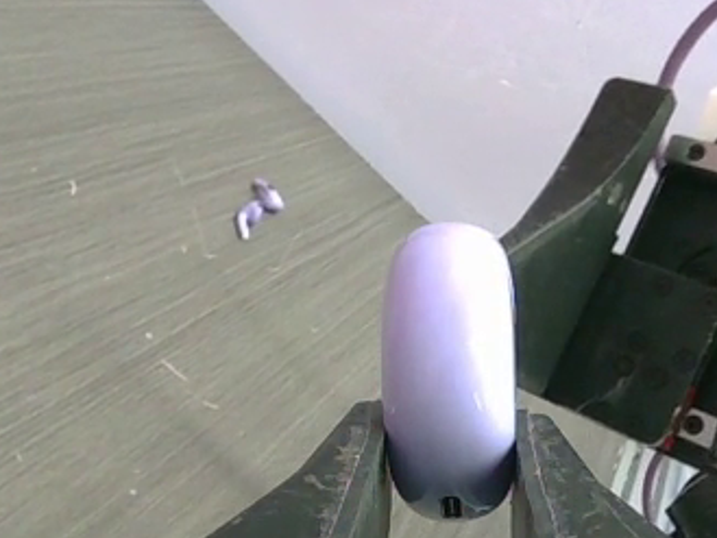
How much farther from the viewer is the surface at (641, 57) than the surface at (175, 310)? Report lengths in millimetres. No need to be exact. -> 216
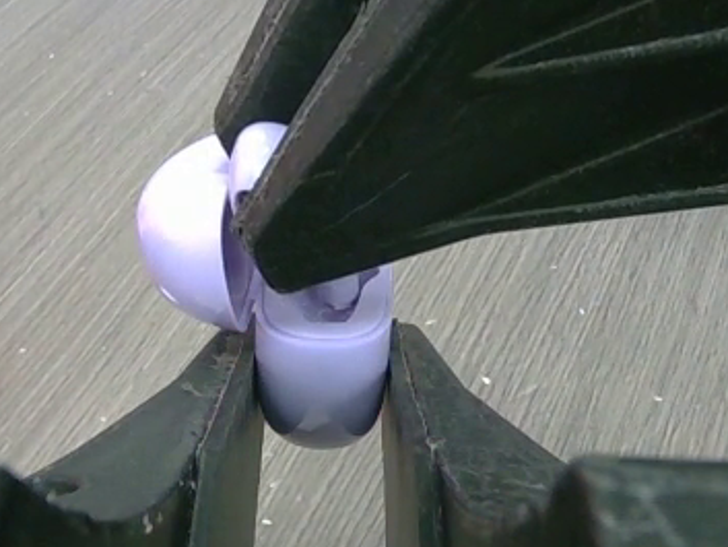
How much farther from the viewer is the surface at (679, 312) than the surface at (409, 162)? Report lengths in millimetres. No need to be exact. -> 224
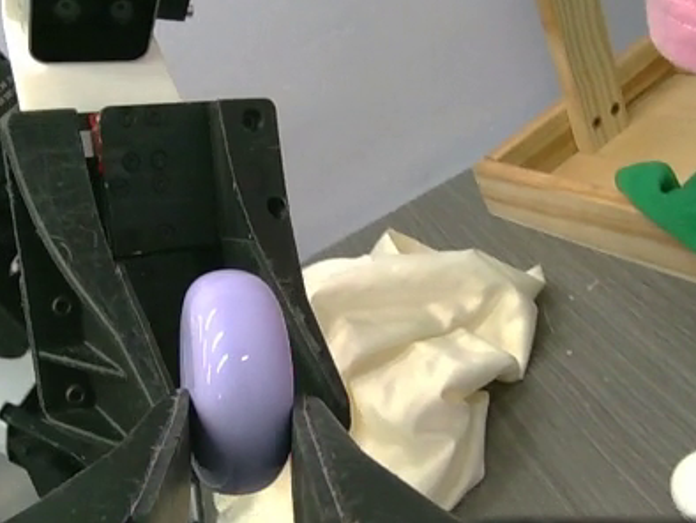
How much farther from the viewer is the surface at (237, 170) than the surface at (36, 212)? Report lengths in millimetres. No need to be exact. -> 38
